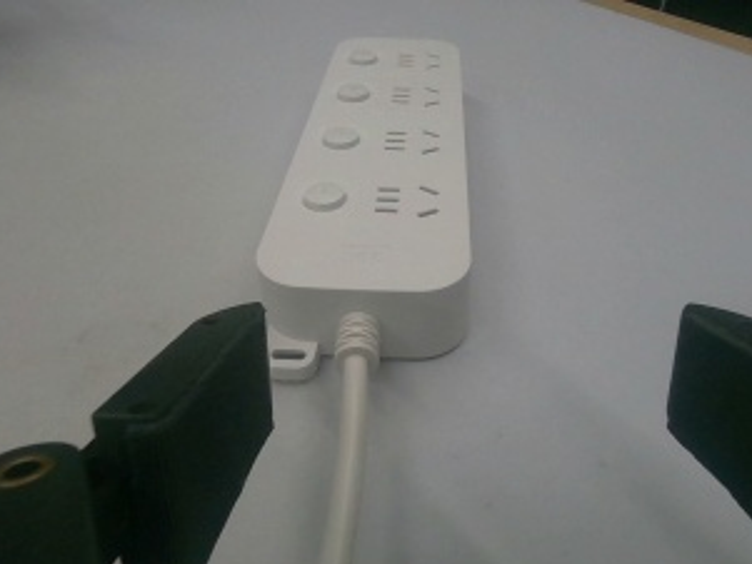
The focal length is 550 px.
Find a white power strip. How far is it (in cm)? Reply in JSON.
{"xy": [363, 248], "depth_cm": 16.9}
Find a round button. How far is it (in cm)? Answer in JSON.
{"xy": [326, 195], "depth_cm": 18.6}
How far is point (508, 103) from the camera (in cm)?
32.3
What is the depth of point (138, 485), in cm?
6.3
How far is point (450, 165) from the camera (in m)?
0.20
